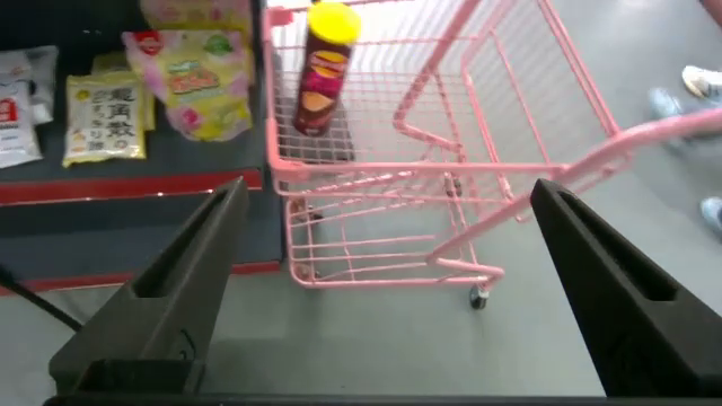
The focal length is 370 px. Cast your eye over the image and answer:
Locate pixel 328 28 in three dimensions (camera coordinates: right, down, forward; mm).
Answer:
(-37, -215, 452)

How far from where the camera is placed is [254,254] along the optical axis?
1022 millimetres

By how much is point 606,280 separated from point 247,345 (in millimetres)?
1082

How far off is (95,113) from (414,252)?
868 millimetres

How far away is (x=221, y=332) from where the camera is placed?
1.037 metres

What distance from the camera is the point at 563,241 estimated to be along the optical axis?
10.3 centimetres

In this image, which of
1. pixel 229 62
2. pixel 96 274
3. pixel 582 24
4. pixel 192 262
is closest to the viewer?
pixel 192 262

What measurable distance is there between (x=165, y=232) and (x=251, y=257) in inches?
9.66

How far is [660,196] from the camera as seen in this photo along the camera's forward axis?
1.453 metres

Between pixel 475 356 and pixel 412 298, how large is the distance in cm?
24.3

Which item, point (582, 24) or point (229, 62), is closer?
point (229, 62)

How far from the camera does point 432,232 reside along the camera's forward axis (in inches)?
46.68

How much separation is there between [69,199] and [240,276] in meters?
0.505

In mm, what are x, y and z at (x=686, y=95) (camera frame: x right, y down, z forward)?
(1548, -522, 1757)

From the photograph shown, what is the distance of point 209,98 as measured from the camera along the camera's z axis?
63.4cm

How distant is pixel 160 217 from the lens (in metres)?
1.042

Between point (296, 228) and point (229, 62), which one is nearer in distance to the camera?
point (229, 62)

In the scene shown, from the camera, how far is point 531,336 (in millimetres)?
1129

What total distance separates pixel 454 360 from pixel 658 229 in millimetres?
973

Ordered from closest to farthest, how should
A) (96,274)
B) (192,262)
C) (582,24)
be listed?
(192,262), (96,274), (582,24)

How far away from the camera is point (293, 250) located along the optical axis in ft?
3.565

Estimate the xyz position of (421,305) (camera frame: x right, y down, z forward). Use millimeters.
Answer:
(188, 303, 1129)

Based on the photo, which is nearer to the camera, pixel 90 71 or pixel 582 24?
pixel 90 71
